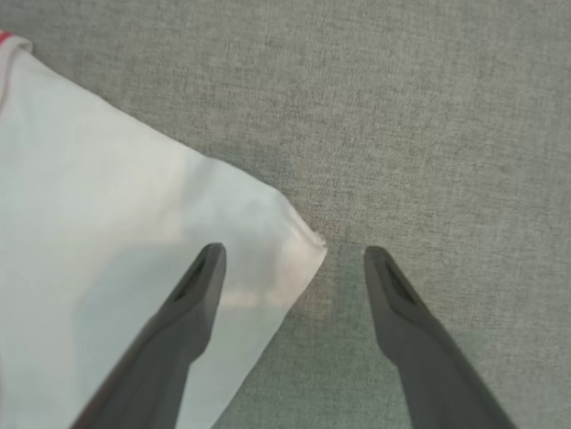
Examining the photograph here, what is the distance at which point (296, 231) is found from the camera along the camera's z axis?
0.400ft

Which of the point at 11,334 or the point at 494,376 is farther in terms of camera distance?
the point at 494,376

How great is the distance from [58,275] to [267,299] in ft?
0.229

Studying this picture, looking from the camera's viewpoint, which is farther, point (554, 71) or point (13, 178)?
point (554, 71)

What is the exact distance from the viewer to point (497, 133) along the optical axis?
5.19 inches

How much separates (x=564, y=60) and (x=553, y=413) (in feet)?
0.474

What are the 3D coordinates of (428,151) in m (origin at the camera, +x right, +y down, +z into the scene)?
(0.052, -0.023, 0.128)

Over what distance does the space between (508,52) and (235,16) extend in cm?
10.3

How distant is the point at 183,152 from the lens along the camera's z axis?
116 mm

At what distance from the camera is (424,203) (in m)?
0.128

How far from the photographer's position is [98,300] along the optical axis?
0.114 meters

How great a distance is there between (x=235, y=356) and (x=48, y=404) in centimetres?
6.5

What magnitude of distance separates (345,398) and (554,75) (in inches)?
5.82

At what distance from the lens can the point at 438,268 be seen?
13.0cm

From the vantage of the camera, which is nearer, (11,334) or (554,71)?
(11,334)

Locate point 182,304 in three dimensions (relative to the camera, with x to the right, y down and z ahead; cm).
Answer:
(-2.5, 2.2, 8.3)

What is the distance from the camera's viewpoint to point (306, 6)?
12.3cm

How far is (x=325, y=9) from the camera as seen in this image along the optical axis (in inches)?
4.87

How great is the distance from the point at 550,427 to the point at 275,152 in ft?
0.531

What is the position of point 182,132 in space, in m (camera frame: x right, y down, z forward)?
(-0.035, -0.028, 0.117)

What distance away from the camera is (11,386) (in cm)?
11.2
